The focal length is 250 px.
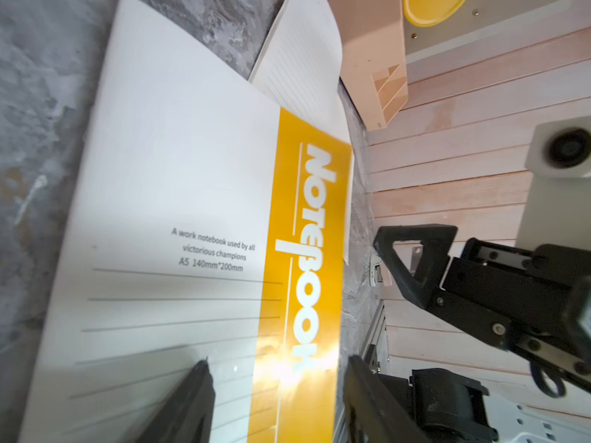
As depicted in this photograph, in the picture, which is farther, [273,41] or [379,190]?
[379,190]

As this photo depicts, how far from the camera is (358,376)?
0.08 meters

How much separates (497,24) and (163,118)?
1.747 feet

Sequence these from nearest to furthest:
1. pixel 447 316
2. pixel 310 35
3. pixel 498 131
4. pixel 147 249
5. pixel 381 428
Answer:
pixel 381 428
pixel 147 249
pixel 447 316
pixel 310 35
pixel 498 131

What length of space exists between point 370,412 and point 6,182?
0.375ft

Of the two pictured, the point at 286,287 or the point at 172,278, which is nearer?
the point at 172,278

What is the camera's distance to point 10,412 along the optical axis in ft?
0.19

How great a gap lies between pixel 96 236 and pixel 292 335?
0.10 metres

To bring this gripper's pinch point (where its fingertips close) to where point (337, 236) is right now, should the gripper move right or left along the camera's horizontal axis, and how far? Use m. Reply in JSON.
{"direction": "right", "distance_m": 0.033}

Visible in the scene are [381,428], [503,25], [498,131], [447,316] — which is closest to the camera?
[381,428]

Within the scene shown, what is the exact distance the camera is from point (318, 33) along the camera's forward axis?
0.26m

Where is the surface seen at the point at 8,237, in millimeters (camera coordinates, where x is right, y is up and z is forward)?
(-75, -4, 60)

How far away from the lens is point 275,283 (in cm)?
13.0

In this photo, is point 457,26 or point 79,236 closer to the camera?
point 79,236

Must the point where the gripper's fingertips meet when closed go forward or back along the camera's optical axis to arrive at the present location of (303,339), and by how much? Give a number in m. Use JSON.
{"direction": "forward", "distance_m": 0.043}

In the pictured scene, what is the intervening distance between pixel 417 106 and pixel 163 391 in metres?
0.73

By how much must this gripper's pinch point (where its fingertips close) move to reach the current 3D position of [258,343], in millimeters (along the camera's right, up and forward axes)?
(-12, -3, 25)

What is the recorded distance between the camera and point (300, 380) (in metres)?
0.13

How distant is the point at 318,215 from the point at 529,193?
0.14m

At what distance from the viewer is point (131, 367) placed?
0.08 metres

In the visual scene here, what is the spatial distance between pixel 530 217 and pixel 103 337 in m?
0.24

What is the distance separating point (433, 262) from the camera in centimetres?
19.7

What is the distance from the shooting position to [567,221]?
162 millimetres

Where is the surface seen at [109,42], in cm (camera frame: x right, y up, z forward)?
(-6.5, 5.9, 8.4)

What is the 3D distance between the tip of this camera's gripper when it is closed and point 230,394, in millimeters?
31

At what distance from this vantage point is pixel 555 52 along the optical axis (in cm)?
54.0

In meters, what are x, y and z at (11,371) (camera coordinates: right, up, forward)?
(-0.073, -0.036, 0.058)
